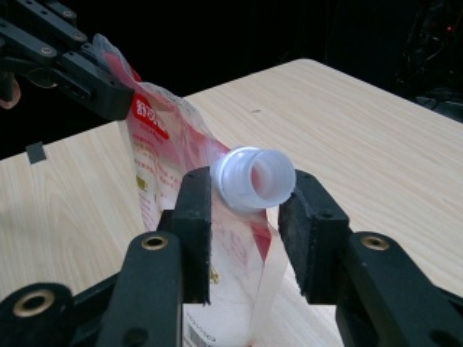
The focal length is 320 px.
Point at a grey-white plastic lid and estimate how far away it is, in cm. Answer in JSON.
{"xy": [252, 172], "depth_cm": 8.1}
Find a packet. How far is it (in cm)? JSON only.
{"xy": [174, 145], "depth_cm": 15.8}
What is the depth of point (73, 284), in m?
0.286
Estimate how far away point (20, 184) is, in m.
0.389
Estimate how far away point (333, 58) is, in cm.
148.7
